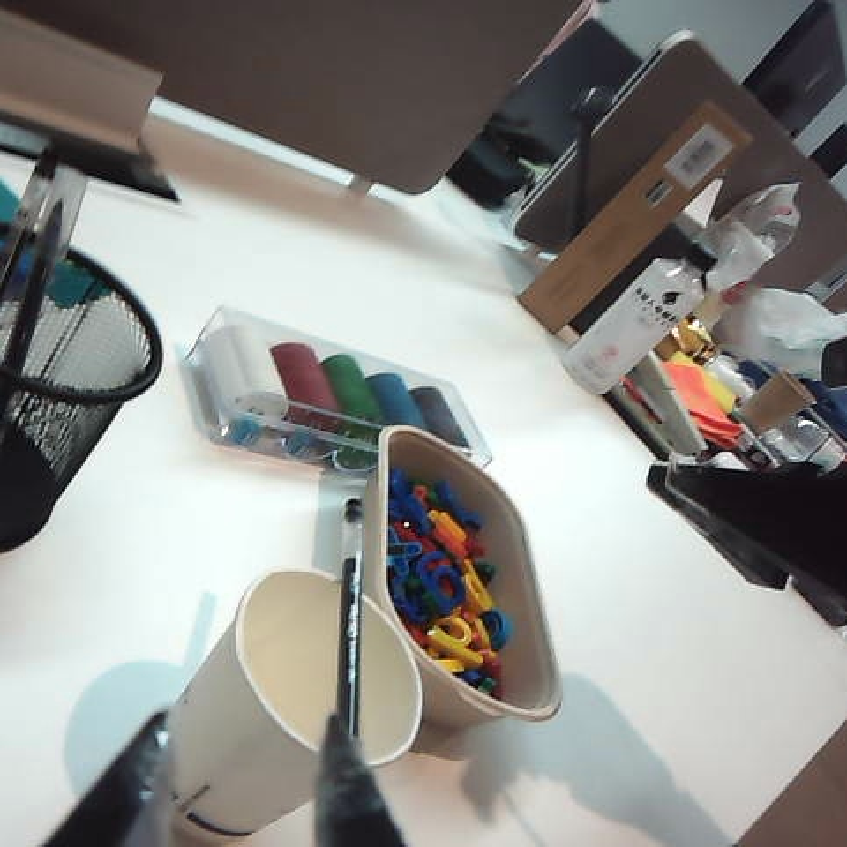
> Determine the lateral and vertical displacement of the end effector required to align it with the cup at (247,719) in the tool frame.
Left: 1.5 cm / down: 11.6 cm.
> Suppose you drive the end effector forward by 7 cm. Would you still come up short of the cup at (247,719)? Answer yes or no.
Yes.
